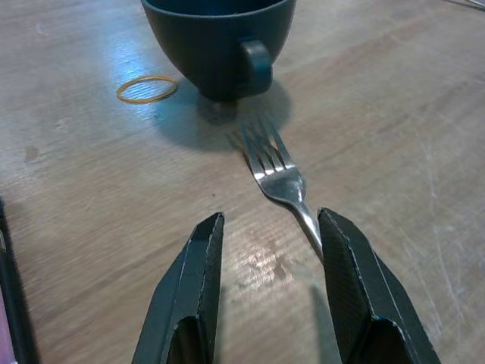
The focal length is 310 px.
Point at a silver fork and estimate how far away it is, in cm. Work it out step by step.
Position in the image: (280, 181)
Endpoints: (271, 199), (304, 180)
Apparent size = √((304 − 271)² + (199 − 180)²) = 38 px
Actual size ≈ 2.1 cm
Depth = focal length × actual size / apparent size = 310 × 2.1 / 38 = 17.1 cm
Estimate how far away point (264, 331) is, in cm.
12.3
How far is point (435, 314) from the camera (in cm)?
12.5
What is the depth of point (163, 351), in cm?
6.0
